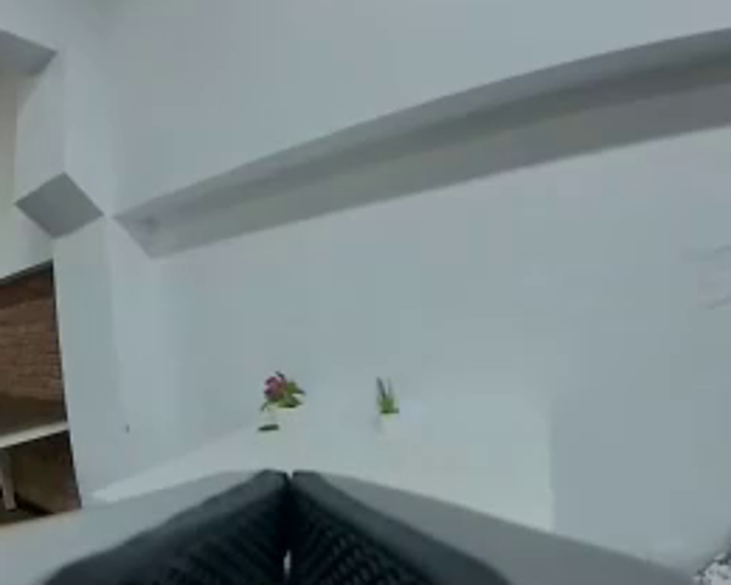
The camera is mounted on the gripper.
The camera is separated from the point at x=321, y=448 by 0.942 meters.
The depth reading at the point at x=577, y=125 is 0.933 meters.
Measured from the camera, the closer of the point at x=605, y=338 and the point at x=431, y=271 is the point at x=605, y=338.
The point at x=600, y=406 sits 0.928 meters from the camera.
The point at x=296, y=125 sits 1.014 meters from the camera.
